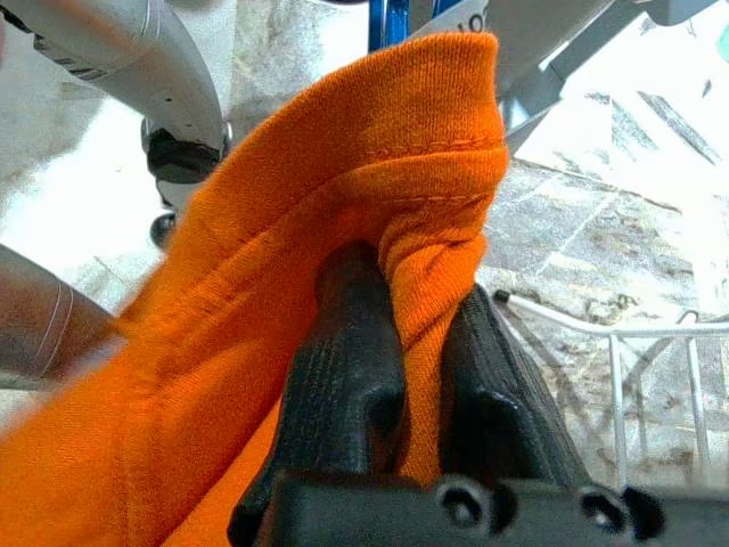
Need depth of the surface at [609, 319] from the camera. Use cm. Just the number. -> 108.2
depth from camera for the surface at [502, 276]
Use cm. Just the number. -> 102.0
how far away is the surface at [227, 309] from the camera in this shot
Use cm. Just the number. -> 9.0
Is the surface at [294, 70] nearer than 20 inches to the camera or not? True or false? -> false
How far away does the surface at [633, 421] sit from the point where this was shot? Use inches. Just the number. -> 40.6
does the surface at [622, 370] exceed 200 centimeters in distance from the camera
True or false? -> false
